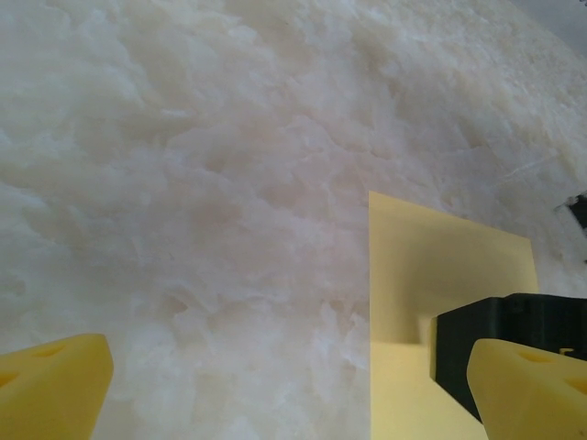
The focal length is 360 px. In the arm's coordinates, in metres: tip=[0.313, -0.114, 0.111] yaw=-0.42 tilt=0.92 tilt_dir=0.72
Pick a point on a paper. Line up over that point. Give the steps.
Paper: at (437, 261)
Going straight down, the gripper lands at: (192, 353)
Gap right in the image ~ 0.176 m
Gap up in the image ~ 0.068 m
Image right, in the arm's axes = (cos(yaw), sin(yaw)) = (cos(-0.42), sin(-0.42)) = (0.913, -0.408)
Image up, in the arm's axes = (-sin(yaw), cos(yaw)) = (0.408, 0.913)
Move = gap right * image right + gap up * image up = 0.176 * (0.913, -0.408) + 0.068 * (0.408, 0.913) = (0.188, -0.010) m
New position = tip + move = (0.313, -0.114) + (0.188, -0.010) = (0.501, -0.124) m
Distance to move = sqrt(0.188**2 + (-0.010)**2) = 0.188 m
Lined up to begin with (within 0.02 m)? 0.188 >= 0.02, so no
